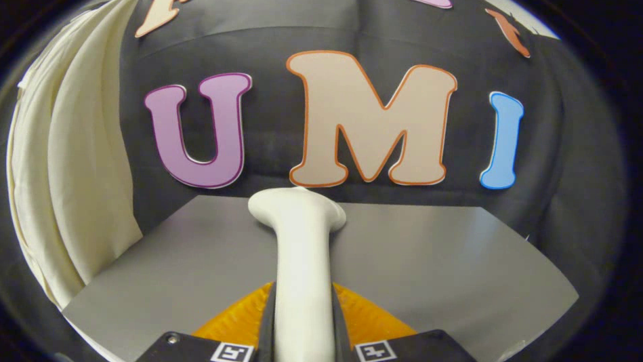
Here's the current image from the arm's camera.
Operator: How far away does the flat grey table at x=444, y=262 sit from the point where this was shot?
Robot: Looks like 197 millimetres.
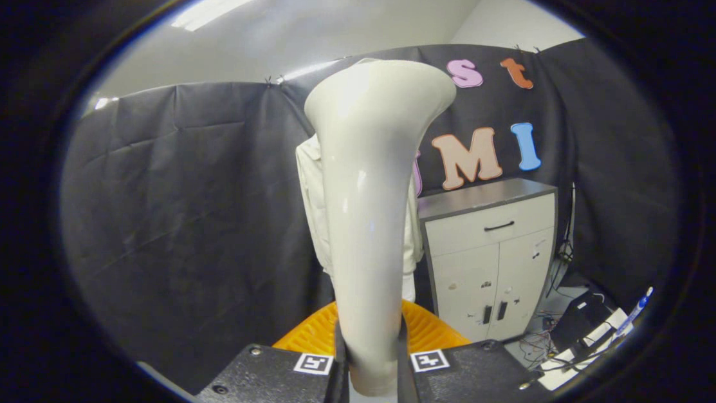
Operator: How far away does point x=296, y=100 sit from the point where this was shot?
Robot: Looks like 1060 millimetres.
